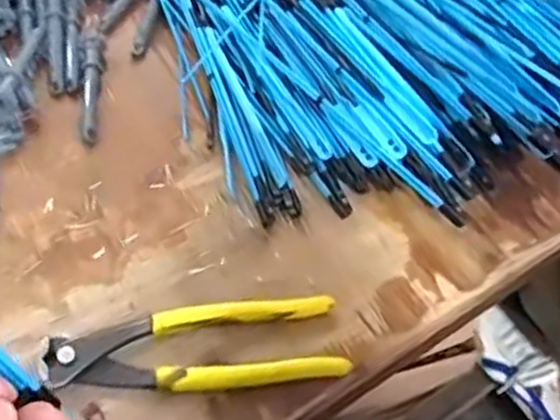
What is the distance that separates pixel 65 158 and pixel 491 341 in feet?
2.568

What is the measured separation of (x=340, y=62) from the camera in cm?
48.9

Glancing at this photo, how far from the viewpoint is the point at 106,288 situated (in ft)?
1.407

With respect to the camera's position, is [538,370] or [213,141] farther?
[538,370]

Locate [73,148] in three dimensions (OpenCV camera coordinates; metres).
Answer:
(-0.142, -0.042, 0.482)

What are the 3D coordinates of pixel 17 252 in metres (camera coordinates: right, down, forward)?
(-0.161, 0.026, 0.433)

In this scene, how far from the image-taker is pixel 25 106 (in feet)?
1.591

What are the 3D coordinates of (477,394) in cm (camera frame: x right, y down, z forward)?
(28.3, 26.4, 109.9)

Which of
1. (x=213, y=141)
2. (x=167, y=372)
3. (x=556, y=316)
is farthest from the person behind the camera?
(x=556, y=316)

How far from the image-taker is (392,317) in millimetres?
439

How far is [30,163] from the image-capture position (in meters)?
0.471

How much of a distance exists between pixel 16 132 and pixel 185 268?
0.508ft

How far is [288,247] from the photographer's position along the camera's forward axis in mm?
462

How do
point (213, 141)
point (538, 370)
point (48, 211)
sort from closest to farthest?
point (48, 211) → point (213, 141) → point (538, 370)

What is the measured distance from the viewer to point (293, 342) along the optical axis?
16.91 inches

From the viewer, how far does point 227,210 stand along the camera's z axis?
18.47 inches

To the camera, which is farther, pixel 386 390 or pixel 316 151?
pixel 386 390

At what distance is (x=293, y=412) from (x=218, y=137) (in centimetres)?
19.3

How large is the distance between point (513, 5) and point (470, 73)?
0.234ft

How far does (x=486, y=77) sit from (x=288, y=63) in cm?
13.6

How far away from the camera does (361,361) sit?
0.423 metres

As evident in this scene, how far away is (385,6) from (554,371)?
0.683 metres

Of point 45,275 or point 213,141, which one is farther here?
point 213,141
